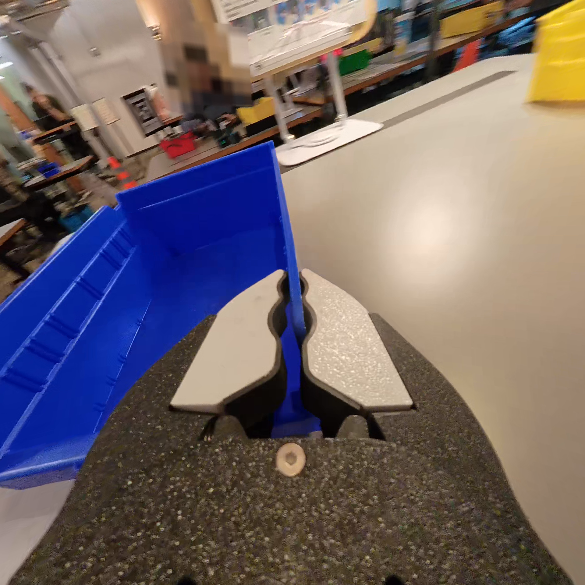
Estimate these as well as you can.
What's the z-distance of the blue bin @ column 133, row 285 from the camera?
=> 0.284 metres
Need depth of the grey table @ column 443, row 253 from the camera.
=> 0.237 metres
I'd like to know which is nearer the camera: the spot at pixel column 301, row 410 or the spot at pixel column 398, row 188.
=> The spot at pixel column 301, row 410
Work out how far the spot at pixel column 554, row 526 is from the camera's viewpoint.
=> 0.109 metres
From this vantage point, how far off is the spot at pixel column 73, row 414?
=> 0.188 metres
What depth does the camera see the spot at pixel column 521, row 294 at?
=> 0.188 metres
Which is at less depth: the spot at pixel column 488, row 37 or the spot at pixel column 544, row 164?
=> The spot at pixel column 544, row 164
